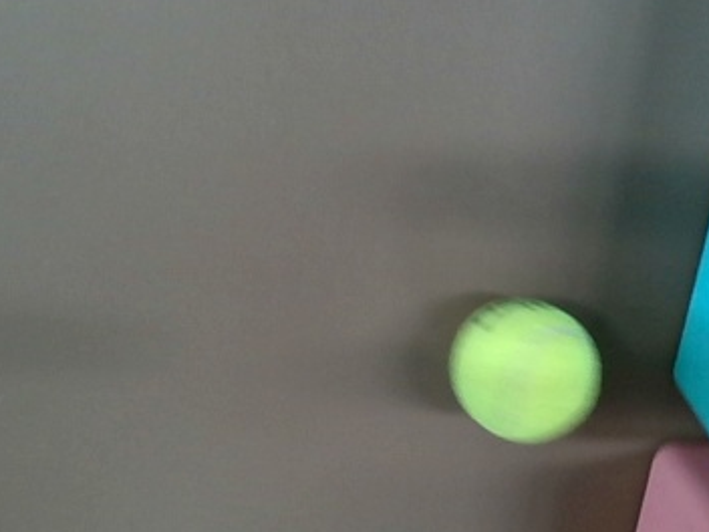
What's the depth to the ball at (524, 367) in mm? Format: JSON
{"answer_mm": 349}

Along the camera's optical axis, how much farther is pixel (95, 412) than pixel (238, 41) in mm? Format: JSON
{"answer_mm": 53}

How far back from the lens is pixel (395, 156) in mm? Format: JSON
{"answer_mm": 367}

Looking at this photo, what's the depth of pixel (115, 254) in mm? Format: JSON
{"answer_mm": 378}

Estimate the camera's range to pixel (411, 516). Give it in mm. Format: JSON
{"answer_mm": 429}

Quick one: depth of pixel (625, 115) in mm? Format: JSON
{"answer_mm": 364}

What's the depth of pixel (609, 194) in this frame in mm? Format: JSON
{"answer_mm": 376}

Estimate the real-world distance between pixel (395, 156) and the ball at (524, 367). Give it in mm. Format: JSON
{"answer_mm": 115}

